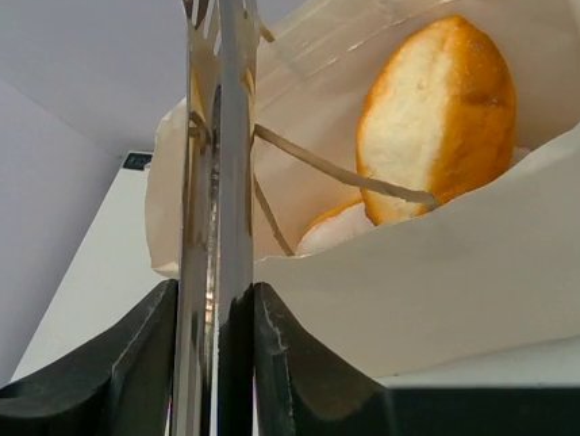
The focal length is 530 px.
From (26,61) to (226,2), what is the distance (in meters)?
0.743

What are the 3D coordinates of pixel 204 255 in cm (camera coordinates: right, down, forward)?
(-2.2, 1.0, 13.7)

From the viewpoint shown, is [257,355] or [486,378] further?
[486,378]

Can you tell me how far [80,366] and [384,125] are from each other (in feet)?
0.920

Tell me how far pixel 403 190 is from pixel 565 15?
12.5cm

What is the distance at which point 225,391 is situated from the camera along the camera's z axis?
118 mm

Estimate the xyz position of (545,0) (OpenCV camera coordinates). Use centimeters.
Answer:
(13.6, -11.6, 30.0)

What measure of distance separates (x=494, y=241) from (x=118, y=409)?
25.3 cm

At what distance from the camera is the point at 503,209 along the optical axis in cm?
25.8

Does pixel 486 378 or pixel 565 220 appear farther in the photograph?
pixel 486 378

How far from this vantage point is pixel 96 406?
63 millimetres

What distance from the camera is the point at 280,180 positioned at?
0.423 metres

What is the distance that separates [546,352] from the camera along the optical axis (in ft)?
1.509

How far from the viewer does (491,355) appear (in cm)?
47.7

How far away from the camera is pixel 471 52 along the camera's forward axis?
1.065ft

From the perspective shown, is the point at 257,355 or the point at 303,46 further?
the point at 303,46

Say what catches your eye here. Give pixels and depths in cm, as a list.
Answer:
- open paper bag (481, 266): 31.2 cm

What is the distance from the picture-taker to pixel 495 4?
311 millimetres
